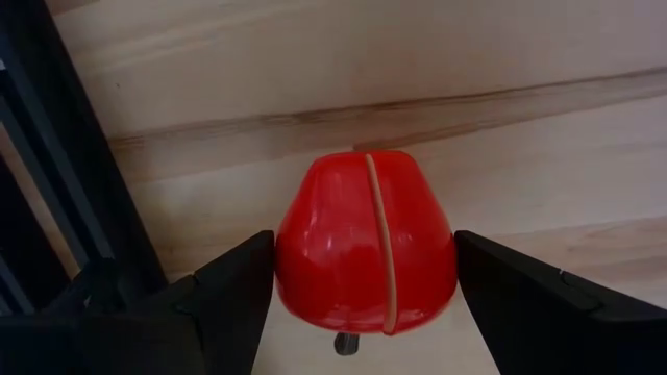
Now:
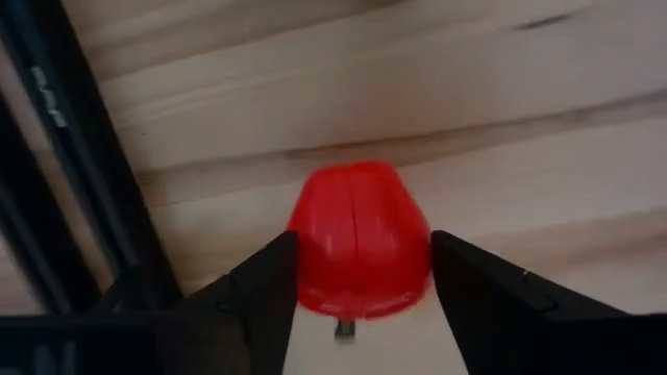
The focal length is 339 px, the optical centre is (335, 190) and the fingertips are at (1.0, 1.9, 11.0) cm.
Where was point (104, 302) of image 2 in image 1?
[65, 299]
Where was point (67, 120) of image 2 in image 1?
[7, 62]
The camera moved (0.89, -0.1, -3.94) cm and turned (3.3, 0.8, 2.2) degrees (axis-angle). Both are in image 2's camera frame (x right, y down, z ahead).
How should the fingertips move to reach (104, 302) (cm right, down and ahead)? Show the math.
Match in image 1: (65, 299)
Lens distortion: small
Corrected for the turn = (65, 299) rotated by (-3.3, -0.8, -2.2) degrees = (56, 333)
Shift in x = 56 - 104 = -48 px
Pixels from centre = 56 - 335 = -279 px
Depth = (focal length * move right - pixels from centre * move ahead) / shift = (339 * 0.89 - (-279) * (-3.94)) / (-48) = (301.71 - 1099.26) / (-48) = -797.55 / (-48) = 16.6 cm
Right of the camera ≈ -11.5 cm
Down from the camera ≈ 5.6 cm
From the fingertips = (right, down, depth) - fingertips = (-11.5, 5.6, 16.6) - (1.0, 1.9, 11.0) = (-12.5, 3.7, 5.6) cm
Would the fingertips close on that exact spot? no
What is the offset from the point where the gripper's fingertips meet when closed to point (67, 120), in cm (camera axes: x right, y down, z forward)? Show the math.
Match in image 1: (7, 62)
Lens distortion: small
Corrected for the turn = (7, 62) rotated by (-3.3, -0.8, -2.2) degrees = (0, 95)
Shift in x = 0 - 67 = -67 px
Pixels from centre = 0 - 335 = -335 px
Depth = (focal length * move right - pixels from centre * move ahead) / shift = (339 * 0.89 - (-335) * (-3.94)) / (-67) = (301.71 - 1319.9) / (-67) = -1018.19 / (-67) = 15.2 cm
Right of the camera ≈ -12.2 cm
Down from the camera ≈ -3.2 cm
From the fingertips = (right, down, depth) - fingertips = (-12.2, -3.2, 15.2) - (1.0, 1.9, 11.0) = (-13.2, -5.1, 4.2) cm
Would the fingertips close on that exact spot? no
